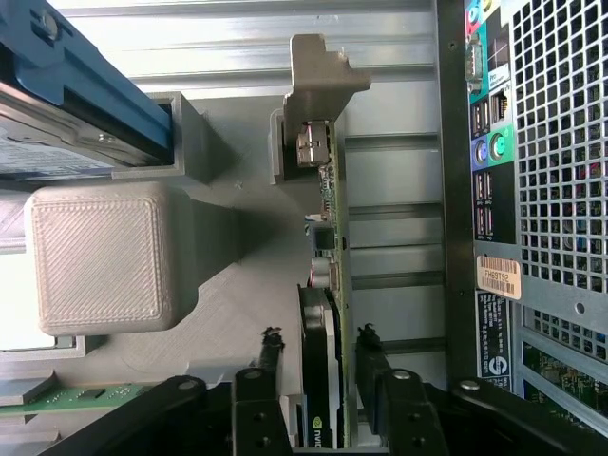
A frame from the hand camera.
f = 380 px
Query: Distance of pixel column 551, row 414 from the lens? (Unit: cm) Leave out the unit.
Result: 8.5
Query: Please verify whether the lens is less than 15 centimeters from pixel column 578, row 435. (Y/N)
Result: Y
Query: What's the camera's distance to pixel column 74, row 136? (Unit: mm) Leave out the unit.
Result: 115
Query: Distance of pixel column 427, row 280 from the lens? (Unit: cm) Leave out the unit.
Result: 21.8
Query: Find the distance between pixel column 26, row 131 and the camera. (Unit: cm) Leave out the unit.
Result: 10.7
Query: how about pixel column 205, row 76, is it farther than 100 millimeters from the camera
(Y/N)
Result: Y
